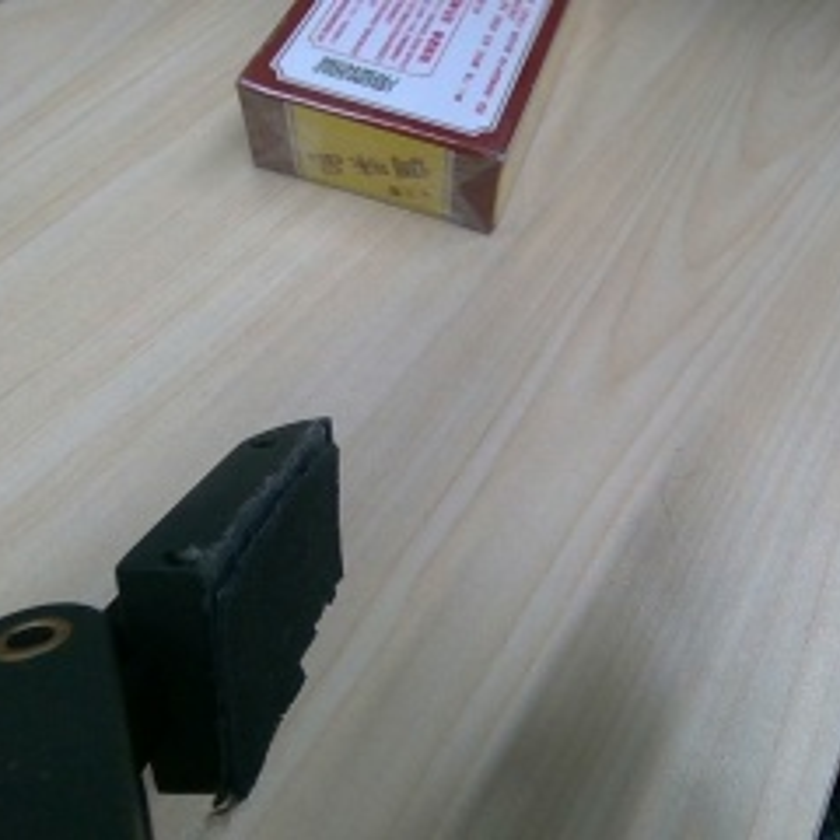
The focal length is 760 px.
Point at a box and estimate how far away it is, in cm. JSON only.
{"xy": [390, 82], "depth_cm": 16.5}
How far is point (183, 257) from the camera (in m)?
0.163
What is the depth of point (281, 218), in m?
0.172
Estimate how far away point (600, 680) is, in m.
0.134
